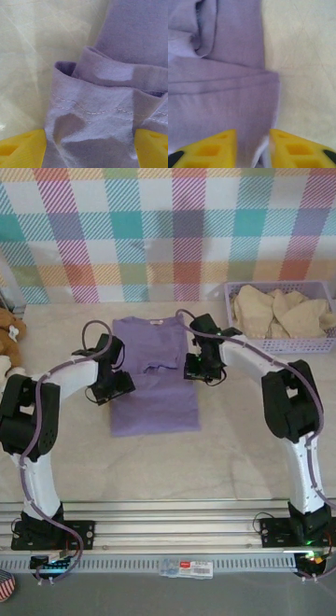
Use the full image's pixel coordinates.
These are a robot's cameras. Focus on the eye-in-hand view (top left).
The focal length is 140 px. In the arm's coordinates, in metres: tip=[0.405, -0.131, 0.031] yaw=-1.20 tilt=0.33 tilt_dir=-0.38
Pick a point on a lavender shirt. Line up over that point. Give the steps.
Lavender shirt: pixel (126, 38)
Where the gripper would land: (90, 136)
Offset right in the image: about 0.021 m
Offset up in the image: about 0.064 m
Image right, in the arm's axes = (cos(yaw), sin(yaw)) = (cos(-1.20), sin(-1.20)) = (0.362, -0.932)
Image up, in the arm's axes = (-sin(yaw), cos(yaw)) = (0.932, 0.362)
Move = offset right * image right + offset up * image up = 0.021 * (0.362, -0.932) + 0.064 * (0.932, 0.362) = (0.067, 0.004) m
New position = tip + move = (0.405, -0.131) + (0.067, 0.004) = (0.472, -0.127) m
Length of the move = sqrt(0.067^2 + 0.004^2) = 0.067 m
Lined up before moving (within 0.02 m)? 0.067 >= 0.02, so no
